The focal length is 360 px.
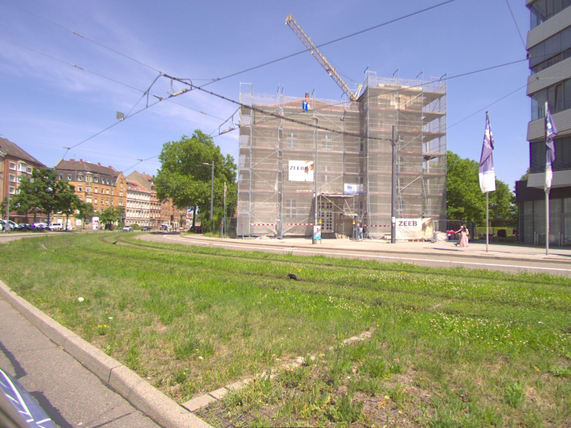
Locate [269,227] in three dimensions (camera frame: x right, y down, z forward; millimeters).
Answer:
(-1377, 1178, 31959)

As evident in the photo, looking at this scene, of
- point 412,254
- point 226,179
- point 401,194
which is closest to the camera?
point 412,254

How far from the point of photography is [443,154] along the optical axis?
3489 centimetres

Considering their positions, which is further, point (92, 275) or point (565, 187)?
point (565, 187)

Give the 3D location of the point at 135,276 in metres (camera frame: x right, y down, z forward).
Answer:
(-4.04, 1.64, 9.74)

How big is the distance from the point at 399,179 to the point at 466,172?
98.1 feet

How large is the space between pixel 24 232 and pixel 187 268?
203ft

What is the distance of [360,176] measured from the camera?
35.1 meters

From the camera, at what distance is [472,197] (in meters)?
57.5

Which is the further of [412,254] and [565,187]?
[565,187]

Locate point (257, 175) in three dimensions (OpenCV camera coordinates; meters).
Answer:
(-2.72, -3.73, 35.26)

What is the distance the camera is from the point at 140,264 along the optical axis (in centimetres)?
1321

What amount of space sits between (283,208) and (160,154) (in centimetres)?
3226

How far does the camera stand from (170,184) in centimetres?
5493

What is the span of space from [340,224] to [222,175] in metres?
33.3

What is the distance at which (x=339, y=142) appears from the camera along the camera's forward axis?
3656cm

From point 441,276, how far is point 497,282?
64.3 inches

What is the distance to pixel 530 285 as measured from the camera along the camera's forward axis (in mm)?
8427

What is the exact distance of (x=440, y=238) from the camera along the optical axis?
32.9 metres

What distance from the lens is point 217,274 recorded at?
409 inches

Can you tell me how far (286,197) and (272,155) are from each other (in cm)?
428

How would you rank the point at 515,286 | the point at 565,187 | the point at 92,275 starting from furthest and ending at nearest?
the point at 565,187 → the point at 92,275 → the point at 515,286

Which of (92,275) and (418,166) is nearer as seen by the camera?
(92,275)
